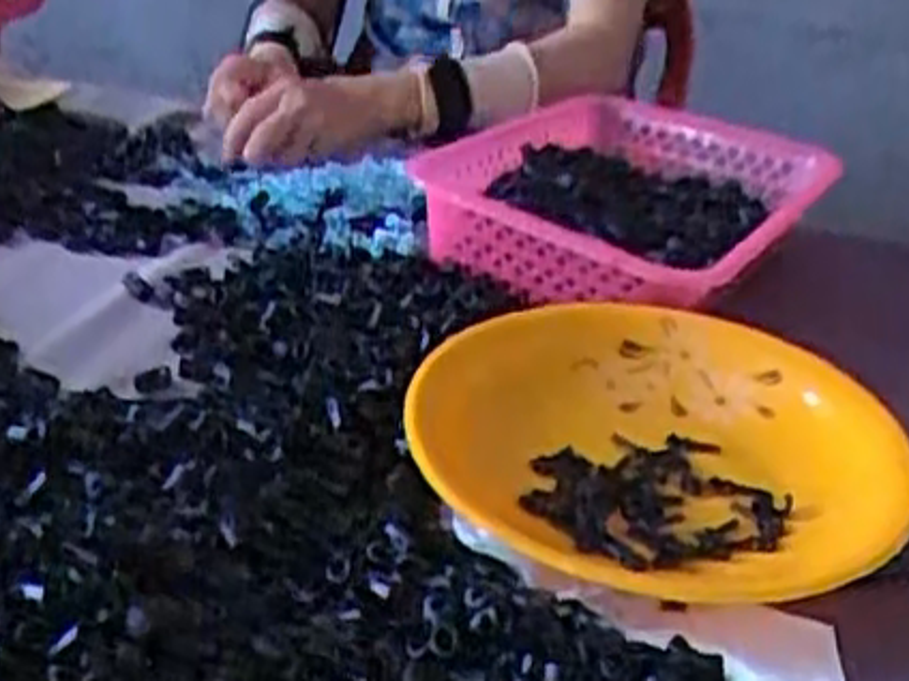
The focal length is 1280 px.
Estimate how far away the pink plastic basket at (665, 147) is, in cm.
89.7
